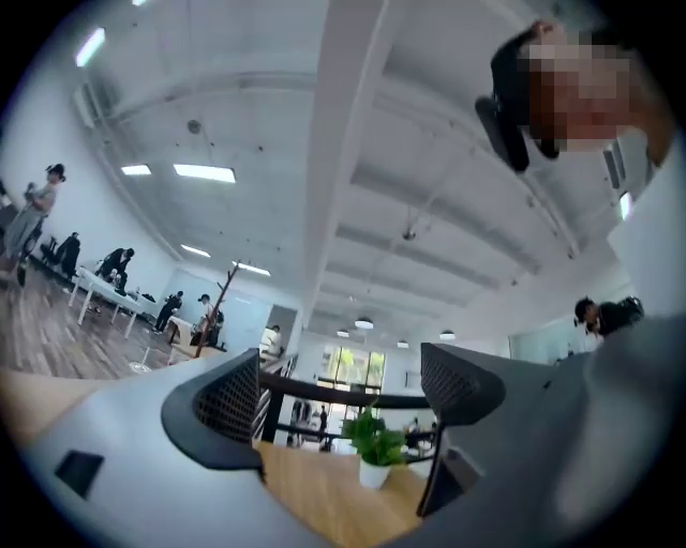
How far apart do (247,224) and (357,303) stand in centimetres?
490.9

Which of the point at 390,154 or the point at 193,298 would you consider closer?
the point at 390,154

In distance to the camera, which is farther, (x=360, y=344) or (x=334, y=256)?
(x=360, y=344)

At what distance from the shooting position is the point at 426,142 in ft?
5.584

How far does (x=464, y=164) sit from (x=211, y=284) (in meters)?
7.307

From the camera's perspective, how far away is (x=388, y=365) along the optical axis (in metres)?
6.991

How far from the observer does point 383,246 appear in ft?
12.228

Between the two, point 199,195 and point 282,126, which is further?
point 199,195

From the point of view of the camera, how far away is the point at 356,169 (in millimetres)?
2334

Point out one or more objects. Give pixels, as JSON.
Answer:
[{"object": "plant", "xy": [370, 446]}]

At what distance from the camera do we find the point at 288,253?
4.778 m

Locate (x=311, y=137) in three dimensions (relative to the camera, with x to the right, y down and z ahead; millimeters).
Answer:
(-166, -748, 742)

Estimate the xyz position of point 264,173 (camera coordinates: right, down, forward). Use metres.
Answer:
(-1.422, -1.805, 2.558)

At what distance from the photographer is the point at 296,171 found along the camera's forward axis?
2479 millimetres

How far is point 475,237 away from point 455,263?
3.486 feet

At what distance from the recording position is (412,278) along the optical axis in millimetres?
4727

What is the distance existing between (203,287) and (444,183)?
7190 millimetres

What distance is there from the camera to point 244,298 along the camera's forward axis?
510.6 cm
